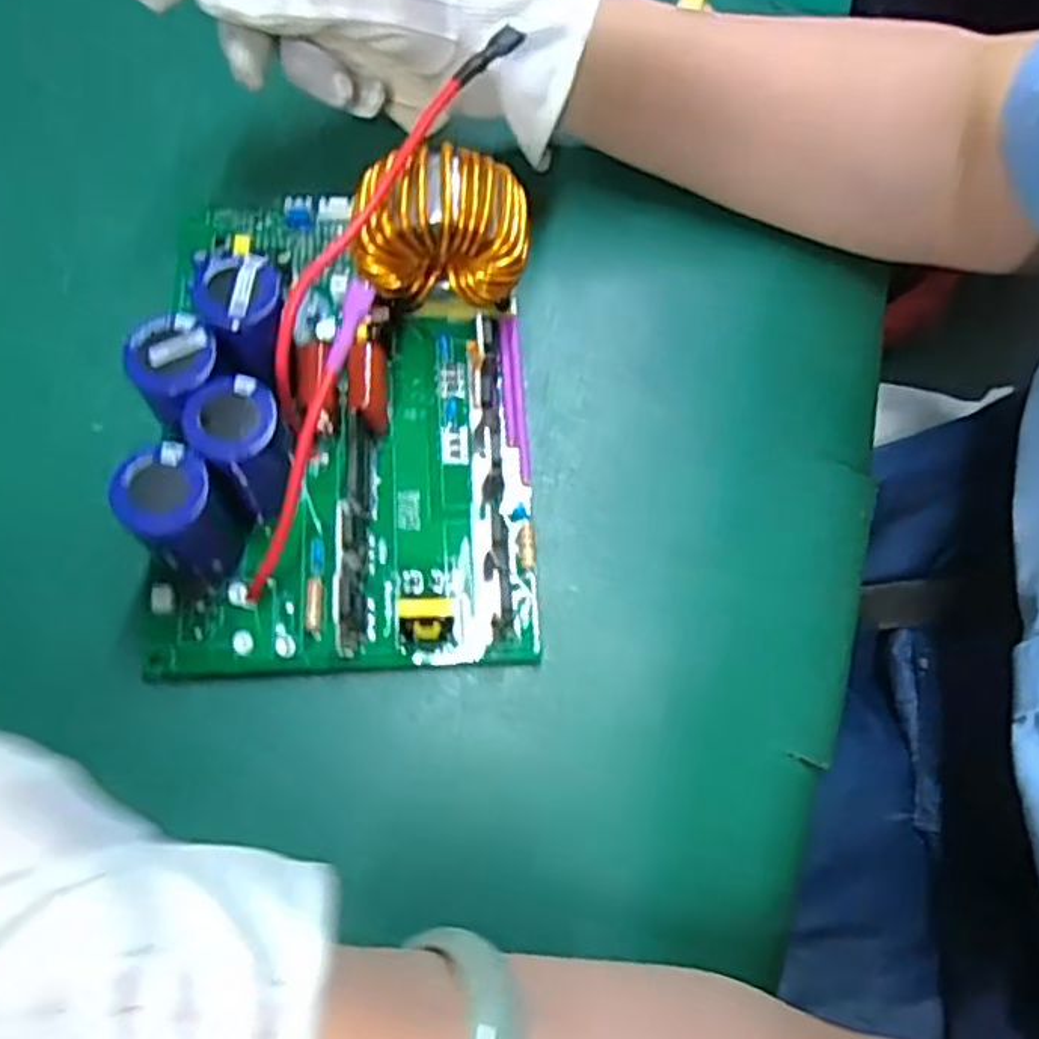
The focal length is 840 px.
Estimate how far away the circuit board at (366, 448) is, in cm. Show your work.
Endpoints: (431, 104), (427, 667)
Actual size: about 19.9 cm
Size in pixels = sqrt((431 - 427)^2 + (667 - 104)^2) = 563 px
Depth = focal length * actual size / size in pixels = 840 * 19.9 / 563 = 29.7 cm
